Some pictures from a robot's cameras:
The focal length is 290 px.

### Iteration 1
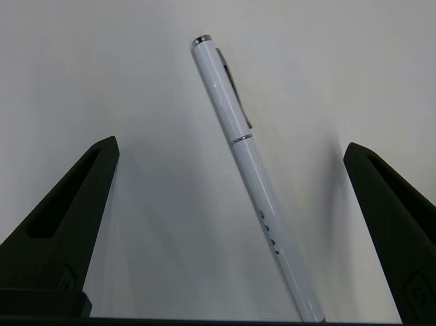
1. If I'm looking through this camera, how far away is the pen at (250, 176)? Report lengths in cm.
14.1 cm.
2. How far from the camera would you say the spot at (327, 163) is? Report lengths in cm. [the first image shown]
14.9 cm.
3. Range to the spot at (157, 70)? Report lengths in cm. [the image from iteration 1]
14.1 cm.

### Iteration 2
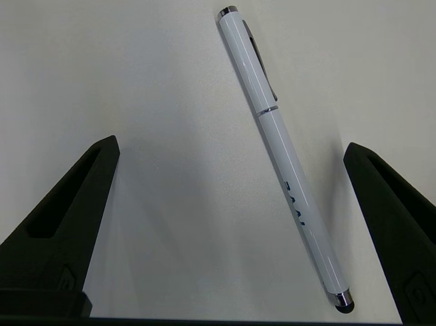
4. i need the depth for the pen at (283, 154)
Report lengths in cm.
13.1 cm.
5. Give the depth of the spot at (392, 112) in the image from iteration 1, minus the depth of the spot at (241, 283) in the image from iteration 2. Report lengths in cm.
2.3 cm.
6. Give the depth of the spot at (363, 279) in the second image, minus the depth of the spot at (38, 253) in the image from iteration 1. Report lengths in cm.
6.6 cm.
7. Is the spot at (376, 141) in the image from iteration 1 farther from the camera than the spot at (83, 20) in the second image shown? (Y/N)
Y.
